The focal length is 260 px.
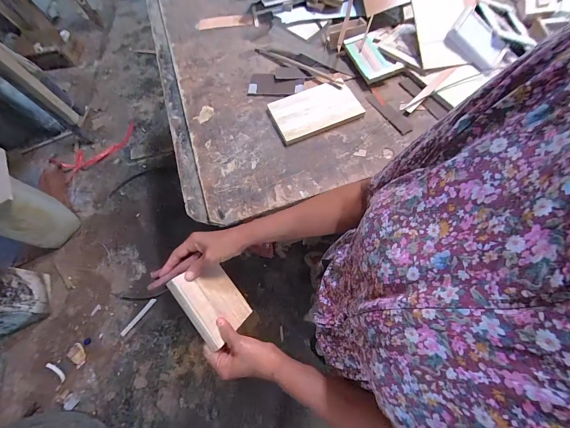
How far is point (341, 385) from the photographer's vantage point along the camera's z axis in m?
0.354

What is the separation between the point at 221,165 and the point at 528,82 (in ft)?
1.998

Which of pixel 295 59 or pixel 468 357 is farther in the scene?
pixel 295 59

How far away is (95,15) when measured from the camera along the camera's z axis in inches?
80.07

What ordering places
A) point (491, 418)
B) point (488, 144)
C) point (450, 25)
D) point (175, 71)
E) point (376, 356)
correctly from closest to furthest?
point (491, 418)
point (488, 144)
point (376, 356)
point (450, 25)
point (175, 71)

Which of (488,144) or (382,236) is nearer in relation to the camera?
(488,144)

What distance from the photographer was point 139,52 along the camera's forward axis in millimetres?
1967

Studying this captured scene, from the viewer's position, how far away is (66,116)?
1.480 meters

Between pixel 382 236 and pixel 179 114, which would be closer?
pixel 382 236

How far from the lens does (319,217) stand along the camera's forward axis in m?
0.400

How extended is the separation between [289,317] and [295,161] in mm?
829

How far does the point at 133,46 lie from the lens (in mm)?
1954

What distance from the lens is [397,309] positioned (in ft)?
0.724

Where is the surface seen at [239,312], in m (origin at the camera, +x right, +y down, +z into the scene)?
(-0.079, 0.169, 0.448)

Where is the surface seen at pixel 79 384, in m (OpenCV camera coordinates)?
(-0.929, 0.770, 1.180)

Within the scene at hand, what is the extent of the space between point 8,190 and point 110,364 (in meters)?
0.904

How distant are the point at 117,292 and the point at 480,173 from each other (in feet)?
5.208

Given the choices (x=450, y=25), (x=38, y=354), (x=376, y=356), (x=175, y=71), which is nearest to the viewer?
(x=376, y=356)

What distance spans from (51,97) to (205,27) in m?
1.068

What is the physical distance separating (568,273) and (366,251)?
0.482 ft

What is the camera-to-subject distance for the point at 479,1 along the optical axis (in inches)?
31.66

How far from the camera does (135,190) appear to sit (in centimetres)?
154.6

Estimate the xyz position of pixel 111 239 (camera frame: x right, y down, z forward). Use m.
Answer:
(-0.963, 0.140, 1.449)
